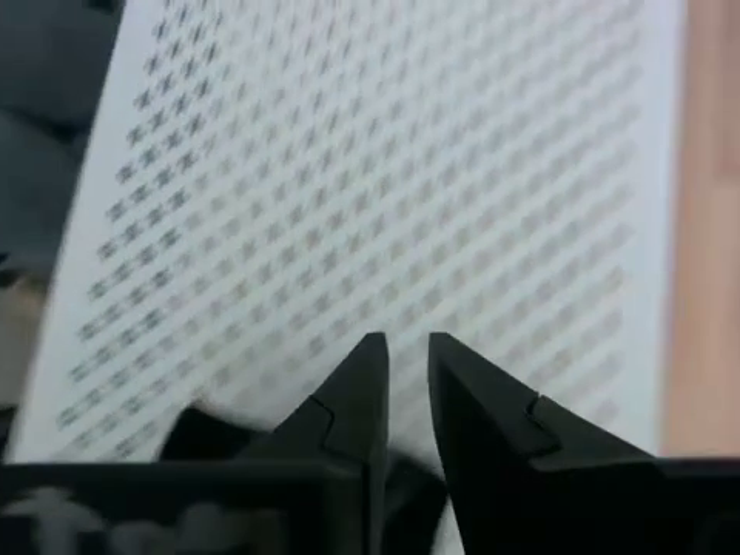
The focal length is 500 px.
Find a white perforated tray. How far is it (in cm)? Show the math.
Position in the image: (378, 164)
Endpoints: (68, 230), (669, 230)
Apparent span = 669 - 68 = 601 px
Actual span ~ 23.1 cm
Distance = focal length * actual span / apparent span = 500 * 23.1 / 601 = 19.2 cm
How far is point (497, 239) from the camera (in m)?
0.188
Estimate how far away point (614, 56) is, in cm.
19.7
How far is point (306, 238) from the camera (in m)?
0.192
